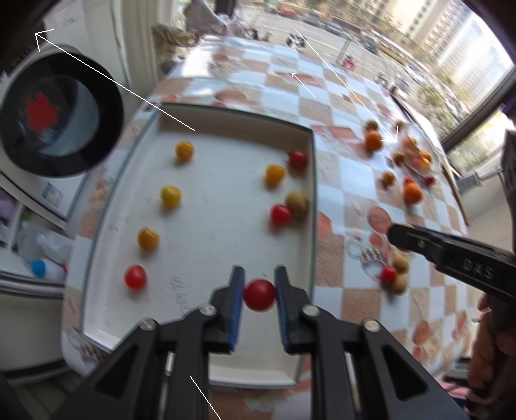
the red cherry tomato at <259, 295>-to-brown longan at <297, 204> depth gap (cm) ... 9
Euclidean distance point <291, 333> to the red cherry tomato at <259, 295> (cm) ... 4
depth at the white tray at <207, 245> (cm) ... 19
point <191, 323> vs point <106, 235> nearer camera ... point <191, 323>
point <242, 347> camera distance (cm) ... 16
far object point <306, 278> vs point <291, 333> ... point <306, 278>
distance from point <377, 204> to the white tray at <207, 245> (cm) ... 24
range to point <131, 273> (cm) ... 15
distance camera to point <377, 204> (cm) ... 26
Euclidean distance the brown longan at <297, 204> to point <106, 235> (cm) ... 20
